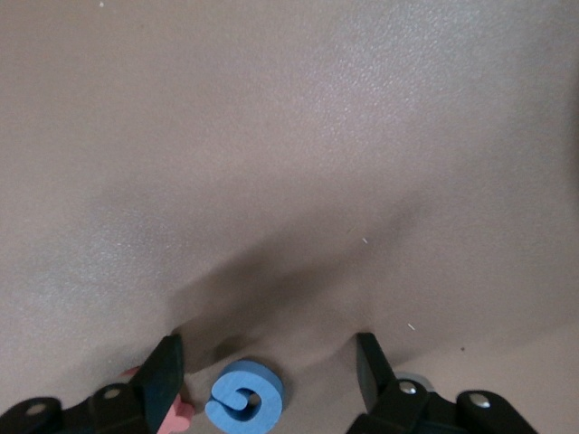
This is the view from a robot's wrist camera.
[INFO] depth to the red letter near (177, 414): 15.0 centimetres.
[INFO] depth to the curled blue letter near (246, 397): 14.7 centimetres.
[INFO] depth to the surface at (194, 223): 14.1 centimetres.
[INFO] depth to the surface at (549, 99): 12.8 centimetres.
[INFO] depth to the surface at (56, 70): 13.3 centimetres.
